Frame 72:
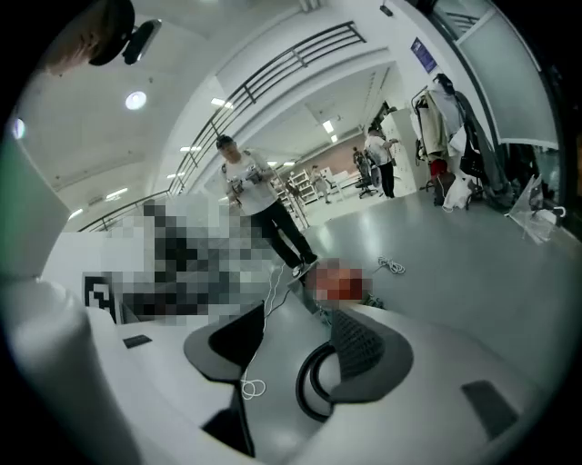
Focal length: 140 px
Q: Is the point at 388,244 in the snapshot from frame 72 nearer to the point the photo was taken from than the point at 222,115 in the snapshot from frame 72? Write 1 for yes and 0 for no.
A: 1
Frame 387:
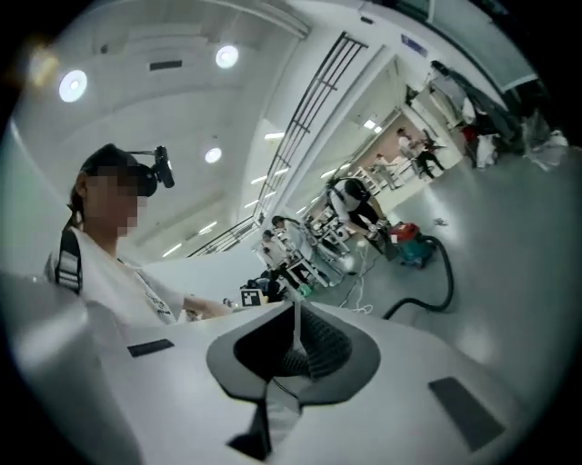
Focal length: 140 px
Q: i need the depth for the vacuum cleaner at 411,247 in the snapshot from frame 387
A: 1.12 metres
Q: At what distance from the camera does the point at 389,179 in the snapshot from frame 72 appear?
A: 2.52 metres
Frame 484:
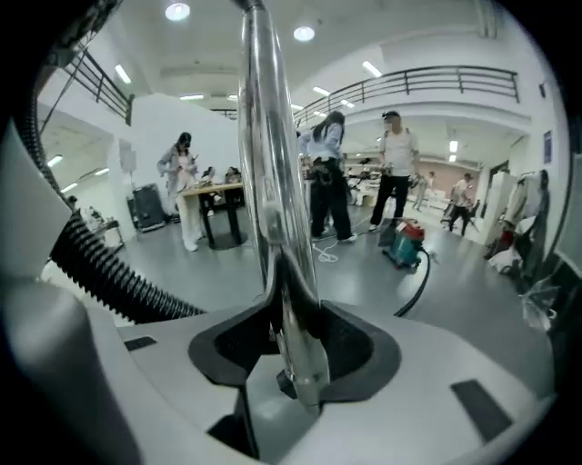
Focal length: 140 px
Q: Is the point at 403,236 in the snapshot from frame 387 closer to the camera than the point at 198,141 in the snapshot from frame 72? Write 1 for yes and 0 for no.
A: 1
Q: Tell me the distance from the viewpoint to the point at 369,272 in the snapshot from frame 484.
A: 1.22 metres
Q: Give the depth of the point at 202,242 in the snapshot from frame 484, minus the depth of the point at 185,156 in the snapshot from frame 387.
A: -1.96 metres
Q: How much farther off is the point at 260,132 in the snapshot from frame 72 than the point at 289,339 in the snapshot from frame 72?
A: 1.60 metres
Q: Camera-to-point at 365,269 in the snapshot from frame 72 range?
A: 1.23 metres
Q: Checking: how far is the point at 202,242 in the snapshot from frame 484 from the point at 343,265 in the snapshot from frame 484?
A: 2.02 metres
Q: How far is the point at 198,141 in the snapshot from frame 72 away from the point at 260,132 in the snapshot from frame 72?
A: 2.28 metres
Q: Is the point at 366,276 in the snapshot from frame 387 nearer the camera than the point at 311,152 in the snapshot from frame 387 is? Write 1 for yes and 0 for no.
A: 1
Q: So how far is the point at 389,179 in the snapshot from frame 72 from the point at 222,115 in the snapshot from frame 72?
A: 4.29 metres
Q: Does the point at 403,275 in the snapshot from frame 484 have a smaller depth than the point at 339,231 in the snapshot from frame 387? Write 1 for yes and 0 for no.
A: 1
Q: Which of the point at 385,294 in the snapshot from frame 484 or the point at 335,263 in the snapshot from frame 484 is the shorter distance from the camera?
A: the point at 385,294 in the snapshot from frame 484
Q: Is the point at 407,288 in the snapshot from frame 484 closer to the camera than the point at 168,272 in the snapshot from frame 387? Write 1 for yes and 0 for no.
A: 1
